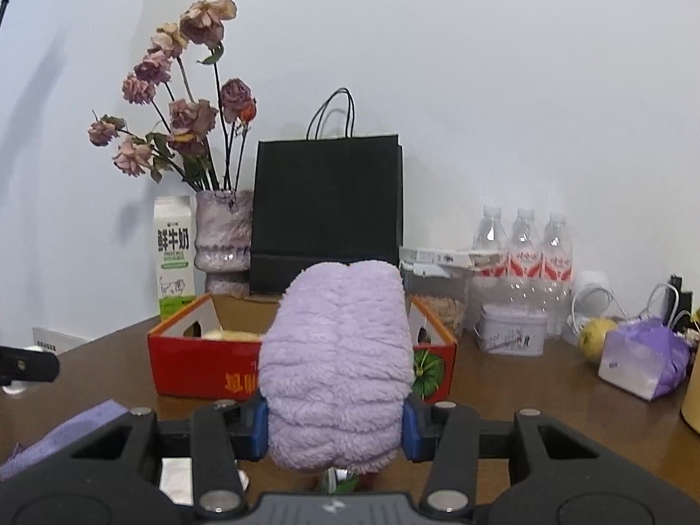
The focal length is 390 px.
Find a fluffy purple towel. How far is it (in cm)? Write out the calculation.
Position in the image: (337, 368)
Opposite edges: (257, 367), (413, 367)
Size in pixels = 413 - 257 = 156 px
True size: about 5.0 cm
Depth = focal length * true size / size in pixels = 390 * 5.0 / 156 = 12.5 cm
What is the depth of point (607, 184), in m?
0.570
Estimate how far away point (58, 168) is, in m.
0.912
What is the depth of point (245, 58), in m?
0.704
